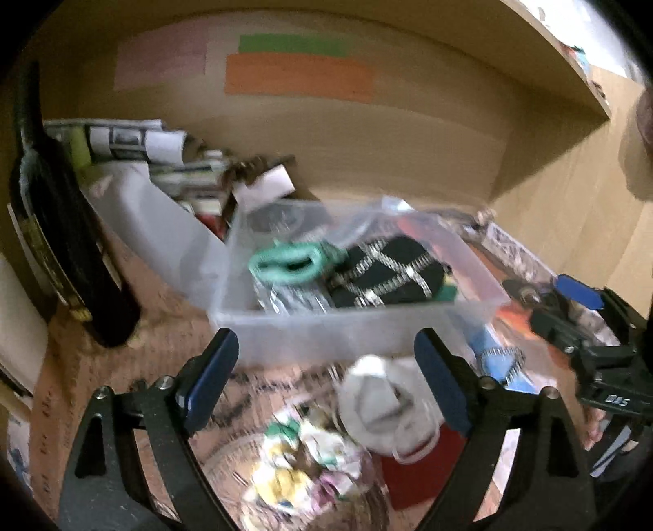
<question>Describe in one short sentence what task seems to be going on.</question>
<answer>The gripper seems to be sorting small items into or out of a plastic container.</answer>
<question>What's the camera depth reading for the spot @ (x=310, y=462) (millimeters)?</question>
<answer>129 millimetres</answer>
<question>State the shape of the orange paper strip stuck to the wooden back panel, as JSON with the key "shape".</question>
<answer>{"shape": "rectangle"}</answer>
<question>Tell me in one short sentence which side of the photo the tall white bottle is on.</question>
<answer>The tall bottle is on the left, but it is black or very dark, not white.</answer>
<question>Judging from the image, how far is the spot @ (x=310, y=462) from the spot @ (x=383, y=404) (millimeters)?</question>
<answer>64 millimetres</answer>
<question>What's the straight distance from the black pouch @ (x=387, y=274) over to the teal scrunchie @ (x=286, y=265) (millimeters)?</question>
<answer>101 millimetres</answer>
